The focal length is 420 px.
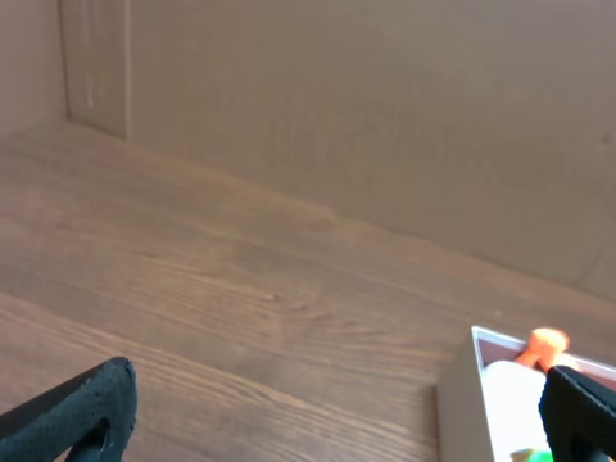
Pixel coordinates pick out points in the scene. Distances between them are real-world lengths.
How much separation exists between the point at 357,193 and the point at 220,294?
29.8 centimetres

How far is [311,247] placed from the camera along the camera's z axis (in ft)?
1.954

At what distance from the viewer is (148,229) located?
54.5cm

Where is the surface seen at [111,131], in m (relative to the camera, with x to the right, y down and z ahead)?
(-0.331, -0.168, 0.730)

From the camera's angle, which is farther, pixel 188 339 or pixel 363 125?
pixel 363 125

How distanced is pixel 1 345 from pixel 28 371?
0.123 ft

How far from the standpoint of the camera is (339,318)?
1.600ft

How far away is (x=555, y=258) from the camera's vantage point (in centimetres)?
65.0

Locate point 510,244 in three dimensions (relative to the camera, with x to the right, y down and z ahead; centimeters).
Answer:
(33.2, 2.2, 65.7)

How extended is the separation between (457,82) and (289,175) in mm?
292

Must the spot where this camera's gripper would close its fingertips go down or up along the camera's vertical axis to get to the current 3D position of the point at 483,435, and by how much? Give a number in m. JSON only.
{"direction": "down", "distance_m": 0.119}

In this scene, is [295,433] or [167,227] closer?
[295,433]

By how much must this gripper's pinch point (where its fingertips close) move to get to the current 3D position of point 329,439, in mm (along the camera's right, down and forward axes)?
(12, 147, 265)

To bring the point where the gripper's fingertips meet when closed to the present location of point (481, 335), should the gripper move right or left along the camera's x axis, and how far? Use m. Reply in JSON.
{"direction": "right", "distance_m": 0.159}

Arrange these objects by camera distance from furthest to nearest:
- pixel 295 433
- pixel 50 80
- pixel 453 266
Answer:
1. pixel 50 80
2. pixel 453 266
3. pixel 295 433

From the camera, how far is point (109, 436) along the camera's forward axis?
0.089 meters

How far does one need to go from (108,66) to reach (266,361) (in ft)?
1.755

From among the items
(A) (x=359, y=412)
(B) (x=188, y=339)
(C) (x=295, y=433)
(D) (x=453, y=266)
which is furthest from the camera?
(D) (x=453, y=266)

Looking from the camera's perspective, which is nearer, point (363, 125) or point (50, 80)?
point (363, 125)

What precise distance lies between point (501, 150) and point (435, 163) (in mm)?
95

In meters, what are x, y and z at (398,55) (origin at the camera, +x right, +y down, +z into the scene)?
(0.124, -0.239, 0.560)

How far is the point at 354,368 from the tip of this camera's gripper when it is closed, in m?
0.355

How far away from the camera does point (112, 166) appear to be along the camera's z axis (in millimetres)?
648

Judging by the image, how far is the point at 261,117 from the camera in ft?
2.135

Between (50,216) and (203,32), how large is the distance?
0.321 m

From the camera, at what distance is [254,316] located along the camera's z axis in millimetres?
460

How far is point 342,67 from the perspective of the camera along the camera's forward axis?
23.02 inches
